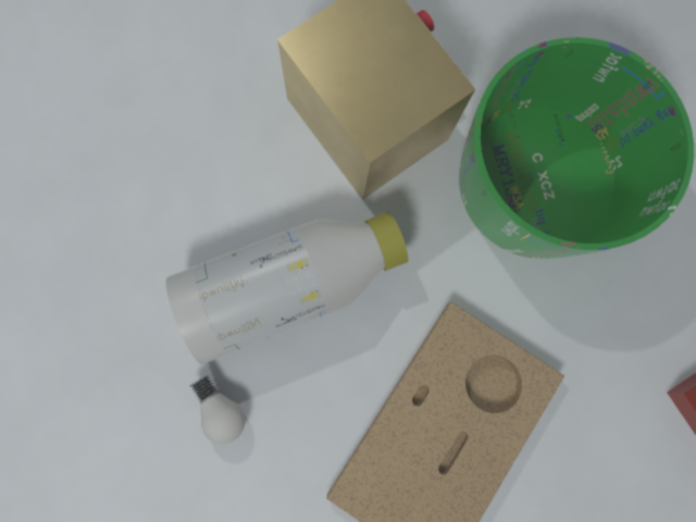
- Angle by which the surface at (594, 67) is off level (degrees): 85°
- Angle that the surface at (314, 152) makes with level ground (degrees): 0°
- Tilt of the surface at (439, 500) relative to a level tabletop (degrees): 0°
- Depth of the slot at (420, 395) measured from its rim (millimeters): 7 mm
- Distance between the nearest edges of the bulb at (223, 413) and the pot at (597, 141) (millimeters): 167 mm
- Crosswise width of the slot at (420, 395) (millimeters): 6 mm
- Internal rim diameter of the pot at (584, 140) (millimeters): 103 mm
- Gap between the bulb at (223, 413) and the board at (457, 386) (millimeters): 57 mm
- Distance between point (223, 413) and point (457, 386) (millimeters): 127 mm
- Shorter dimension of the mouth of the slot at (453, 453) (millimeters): 6 mm
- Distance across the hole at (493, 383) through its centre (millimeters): 32 mm
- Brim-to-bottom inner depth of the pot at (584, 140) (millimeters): 65 mm
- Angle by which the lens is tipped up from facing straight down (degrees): 9°
